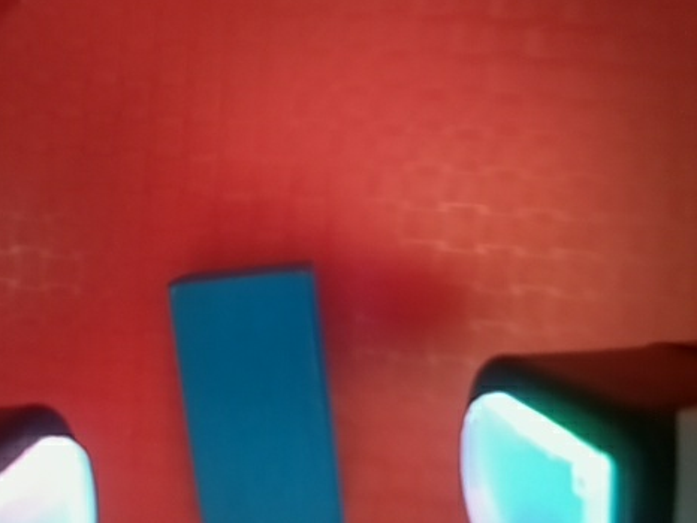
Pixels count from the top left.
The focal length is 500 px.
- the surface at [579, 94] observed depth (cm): 11
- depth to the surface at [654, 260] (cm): 11
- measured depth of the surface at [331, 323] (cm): 11
